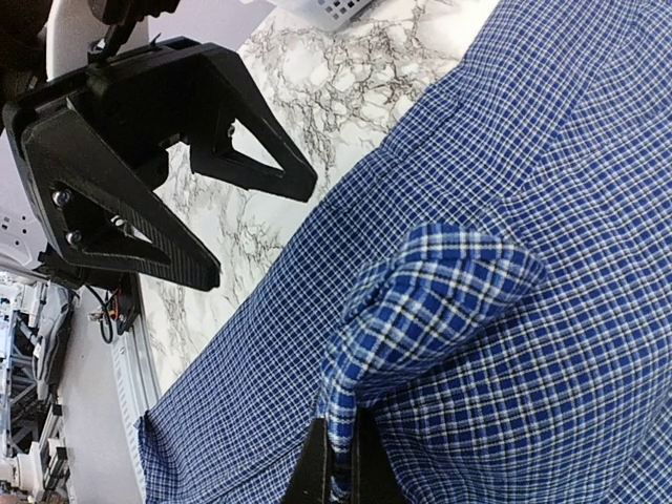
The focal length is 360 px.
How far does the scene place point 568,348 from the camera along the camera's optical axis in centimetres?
12.3

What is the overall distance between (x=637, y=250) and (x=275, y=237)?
0.852 ft

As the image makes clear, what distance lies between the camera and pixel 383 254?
0.216 m

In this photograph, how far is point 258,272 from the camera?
306 millimetres

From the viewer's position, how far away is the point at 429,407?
0.143 metres

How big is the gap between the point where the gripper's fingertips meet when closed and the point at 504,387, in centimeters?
8.1

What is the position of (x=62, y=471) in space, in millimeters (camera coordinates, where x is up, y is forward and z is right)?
(-502, 553, -598)

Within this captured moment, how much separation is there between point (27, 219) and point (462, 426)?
1.651 feet

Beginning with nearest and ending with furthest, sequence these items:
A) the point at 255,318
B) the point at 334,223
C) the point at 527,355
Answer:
the point at 527,355
the point at 334,223
the point at 255,318

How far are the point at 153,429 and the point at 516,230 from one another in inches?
14.55

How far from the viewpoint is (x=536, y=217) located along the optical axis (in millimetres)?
157

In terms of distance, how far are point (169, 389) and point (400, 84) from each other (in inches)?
13.66

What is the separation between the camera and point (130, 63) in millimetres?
119

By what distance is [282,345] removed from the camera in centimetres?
24.3

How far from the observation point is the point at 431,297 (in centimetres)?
10.1

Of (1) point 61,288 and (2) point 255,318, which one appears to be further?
(1) point 61,288

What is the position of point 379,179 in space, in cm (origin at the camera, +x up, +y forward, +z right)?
(4.5, 22.8, 3.3)

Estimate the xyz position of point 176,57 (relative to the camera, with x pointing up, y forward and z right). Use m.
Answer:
(0.082, 0.131, -0.064)

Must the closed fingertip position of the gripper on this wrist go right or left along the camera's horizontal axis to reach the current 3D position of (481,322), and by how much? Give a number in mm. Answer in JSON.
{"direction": "right", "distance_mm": 49}

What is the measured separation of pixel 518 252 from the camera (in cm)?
10.9

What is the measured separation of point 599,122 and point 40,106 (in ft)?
0.877

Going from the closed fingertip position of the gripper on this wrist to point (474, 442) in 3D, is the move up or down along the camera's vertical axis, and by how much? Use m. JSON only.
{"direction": "down", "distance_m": 0.031}

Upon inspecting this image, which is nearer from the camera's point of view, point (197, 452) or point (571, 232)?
point (571, 232)

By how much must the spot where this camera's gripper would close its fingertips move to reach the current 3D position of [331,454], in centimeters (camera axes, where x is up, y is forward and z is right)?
(0.4, -1.8, 0.0)

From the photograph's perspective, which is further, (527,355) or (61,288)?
(61,288)

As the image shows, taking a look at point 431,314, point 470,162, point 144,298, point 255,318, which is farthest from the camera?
point 144,298

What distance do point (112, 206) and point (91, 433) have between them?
1.973 ft
